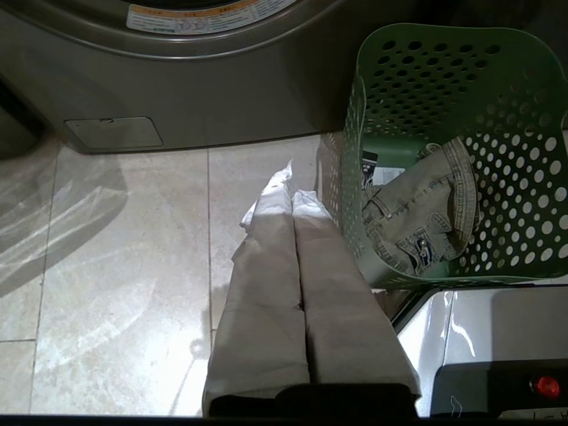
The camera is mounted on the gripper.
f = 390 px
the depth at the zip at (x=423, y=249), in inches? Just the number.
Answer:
27.0
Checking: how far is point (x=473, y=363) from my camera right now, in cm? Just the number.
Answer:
49.0
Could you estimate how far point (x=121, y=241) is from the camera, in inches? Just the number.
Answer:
29.4
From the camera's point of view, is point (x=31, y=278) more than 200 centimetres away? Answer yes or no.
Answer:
no
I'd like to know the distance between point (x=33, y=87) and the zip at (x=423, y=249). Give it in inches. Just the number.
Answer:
27.4
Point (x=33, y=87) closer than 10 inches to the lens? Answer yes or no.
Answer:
no
